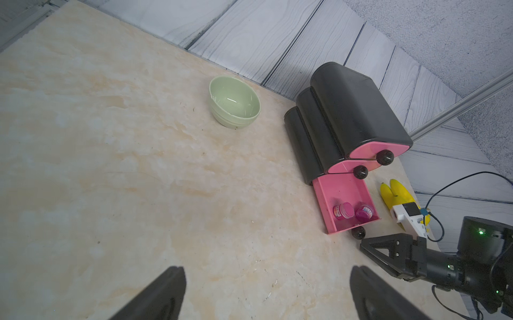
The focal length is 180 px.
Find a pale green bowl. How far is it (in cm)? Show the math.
Location: (234, 99)
Edges: (233, 78), (236, 128)
Size in pixels = sqrt((236 - 233)^2 + (128 - 78)^2) = 50 px
True size: about 11.0 cm
Distance from the camera = focal length * true size / size in pixels = 180 * 11.0 / 50 = 39.6 cm
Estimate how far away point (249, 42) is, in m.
0.454
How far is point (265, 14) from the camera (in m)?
0.409
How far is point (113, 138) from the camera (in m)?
0.286
